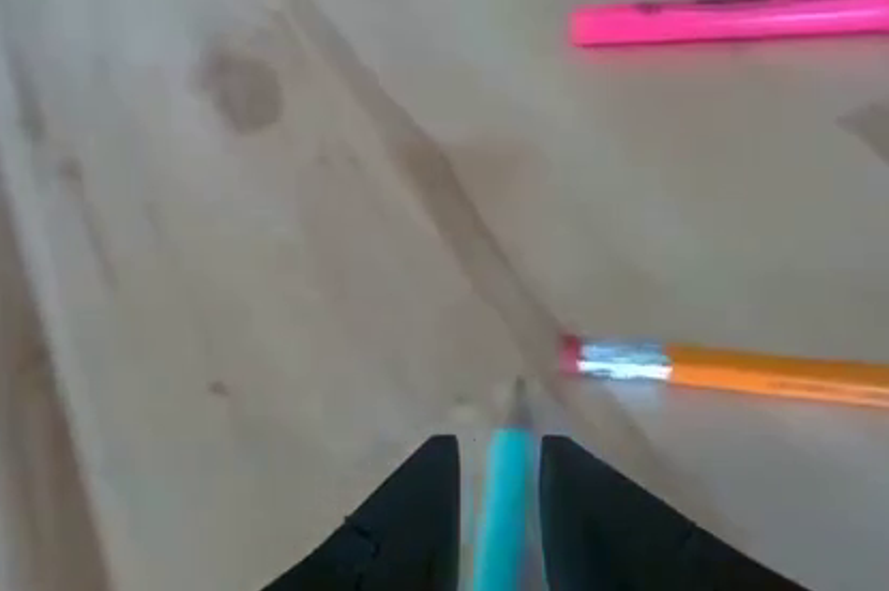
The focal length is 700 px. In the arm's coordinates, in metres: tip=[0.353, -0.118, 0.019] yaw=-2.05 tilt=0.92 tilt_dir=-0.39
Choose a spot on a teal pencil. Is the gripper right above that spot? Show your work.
Teal pencil: pixel (491, 572)
Spot straight below the gripper: (512, 511)
Error right in the image ≈ -0.004 m
Error up in the image ≈ -0.011 m
Image right, in the arm's axes = (cos(yaw), sin(yaw)) = (cos(-2.05), sin(-2.05)) = (-0.461, -0.887)
Image up, in the arm's axes = (-sin(yaw), cos(yaw)) = (0.887, -0.461)
Move = error right · image right + error up · image up = -0.004 · (-0.461, -0.887) + (-0.011) · (0.887, -0.461) = (-0.008, 0.009) m
Goal = tip + move = (0.353, -0.118) + (-0.008, 0.009) = (0.345, -0.109) m
Distance to move = √((-0.008)² + 0.009²) = 0.012 m
Lined up (within 0.02 m)? 0.012 < 0.02, so yes
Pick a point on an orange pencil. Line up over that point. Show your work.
Orange pencil: pixel (825, 380)
Spot straight below the gripper: (512, 511)
Error right in the image ≈ 0.059 m
Error up in the image ≈ 0.021 m
Image right, in the arm's axes = (cos(yaw), sin(yaw)) = (cos(-2.05), sin(-2.05)) = (-0.461, -0.887)
Image up, in the arm's axes = (-sin(yaw), cos(yaw)) = (0.887, -0.461)
Move = error right · image right + error up · image up = 0.059 · (-0.461, -0.887) + 0.021 · (0.887, -0.461) = (-0.009, -0.062) m
Goal = tip + move = (0.353, -0.118) + (-0.009, -0.062) = (0.344, -0.180) m
Distance to move = √((-0.009)² + (-0.062)²) = 0.063 m
Lined up before the move (within 0.02 m)? 0.063 ≥ 0.02, so no
